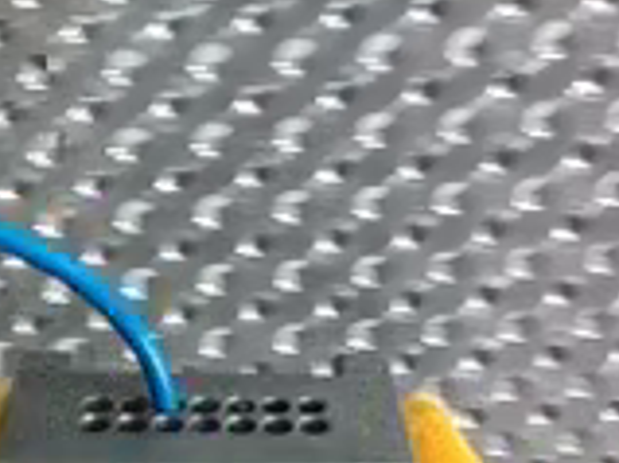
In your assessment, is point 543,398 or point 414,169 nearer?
point 414,169

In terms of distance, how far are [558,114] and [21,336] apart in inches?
5.80

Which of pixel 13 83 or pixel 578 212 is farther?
pixel 578 212

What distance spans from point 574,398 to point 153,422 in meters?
0.229

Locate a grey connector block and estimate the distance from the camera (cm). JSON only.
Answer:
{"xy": [204, 437], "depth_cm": 12.2}

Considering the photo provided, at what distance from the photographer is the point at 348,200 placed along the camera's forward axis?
0.295 metres

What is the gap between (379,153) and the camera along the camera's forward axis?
29.0cm

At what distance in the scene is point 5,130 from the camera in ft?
0.905

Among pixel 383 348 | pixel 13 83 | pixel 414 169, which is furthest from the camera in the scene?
pixel 383 348

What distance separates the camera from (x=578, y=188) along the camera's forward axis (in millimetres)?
300

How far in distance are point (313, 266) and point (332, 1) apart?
7.0 cm

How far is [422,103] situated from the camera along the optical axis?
0.284 meters

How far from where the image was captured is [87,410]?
126 mm

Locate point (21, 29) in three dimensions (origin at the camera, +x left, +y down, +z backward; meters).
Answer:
(0.066, -0.046, -0.265)

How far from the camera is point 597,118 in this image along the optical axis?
0.956 feet

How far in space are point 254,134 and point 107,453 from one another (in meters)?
0.171

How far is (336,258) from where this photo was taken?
11.92 inches

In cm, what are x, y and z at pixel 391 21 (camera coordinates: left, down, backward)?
(-1.9, -4.8, -27.3)
